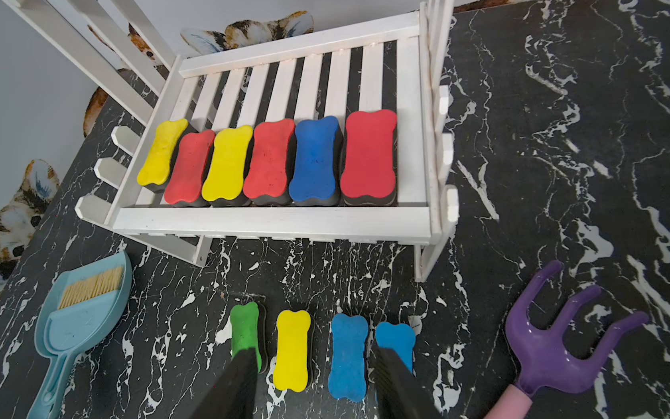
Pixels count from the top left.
Question: What's the z-distance of the spot at (225, 289) from the camera? In cm, please. Leave out the unit.
Answer: 34.1

Question: Which of the spot at (188, 301) and the spot at (345, 328) is at the front, depth-wise?
Answer: spot at (345, 328)

Question: Between the spot at (278, 91) and the spot at (235, 29), what's closest to the camera?
Answer: spot at (278, 91)

